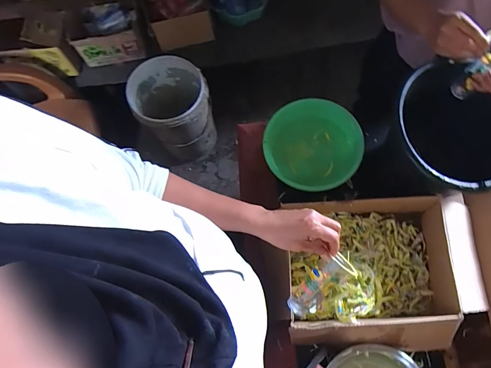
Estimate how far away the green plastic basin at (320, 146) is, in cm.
78.7
